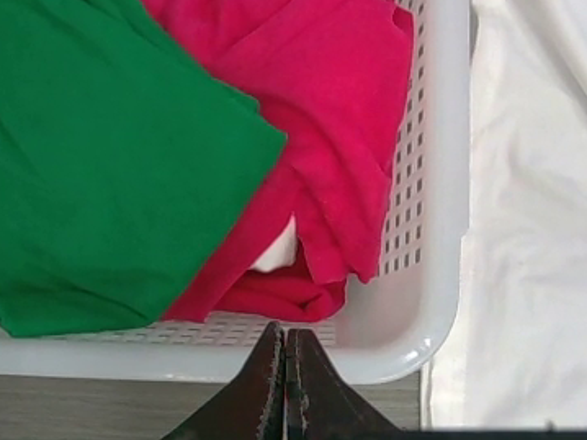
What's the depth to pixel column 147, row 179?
27.7 cm
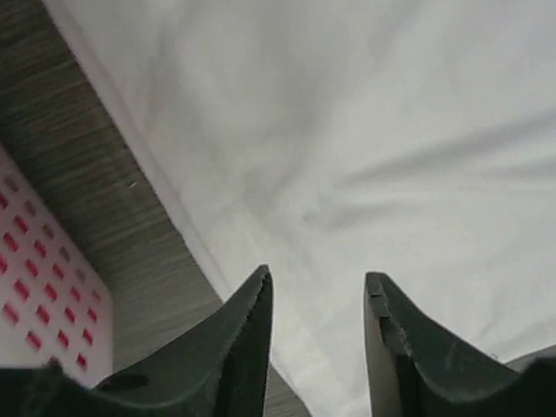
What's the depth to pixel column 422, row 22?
18.1 cm
